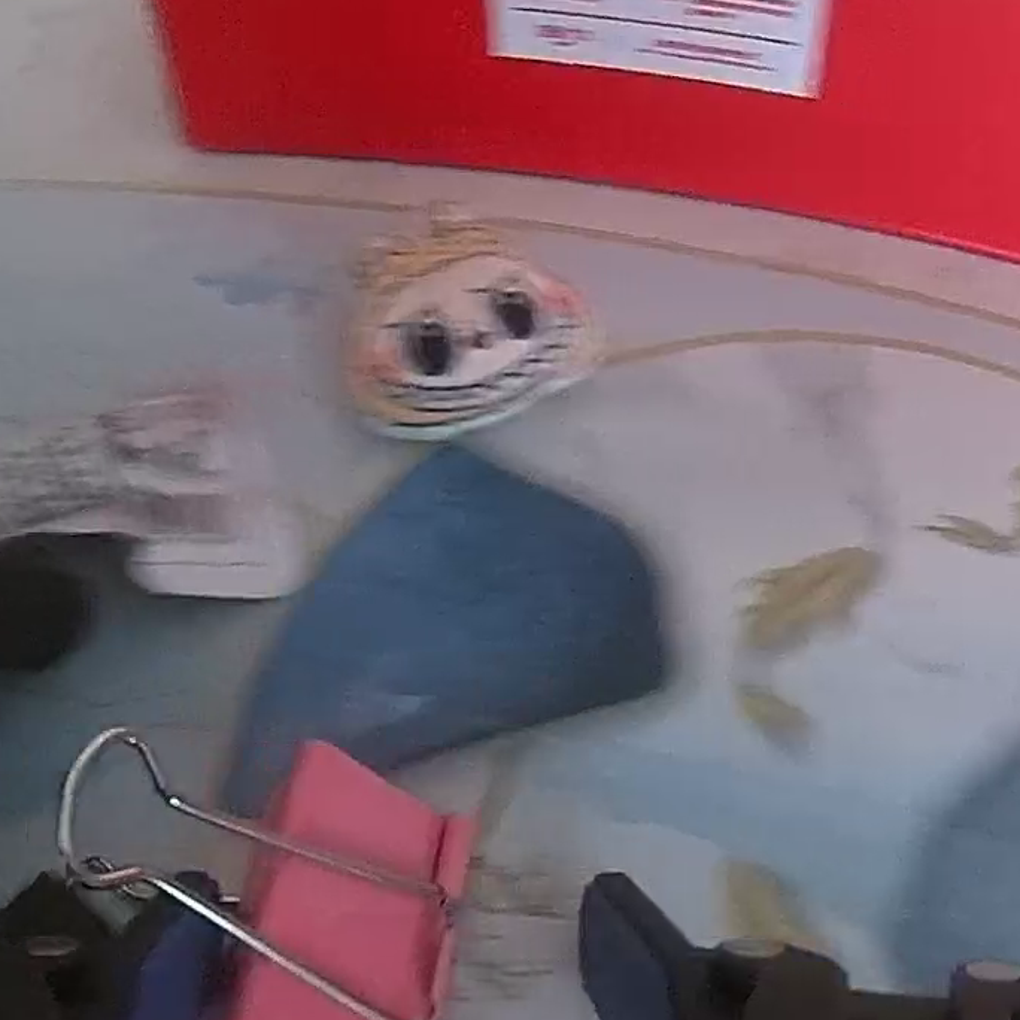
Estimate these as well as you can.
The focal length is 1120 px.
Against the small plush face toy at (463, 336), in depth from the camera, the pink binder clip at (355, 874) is closer.
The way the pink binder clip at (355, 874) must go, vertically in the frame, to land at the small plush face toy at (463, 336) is up.
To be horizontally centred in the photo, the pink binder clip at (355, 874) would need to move right.
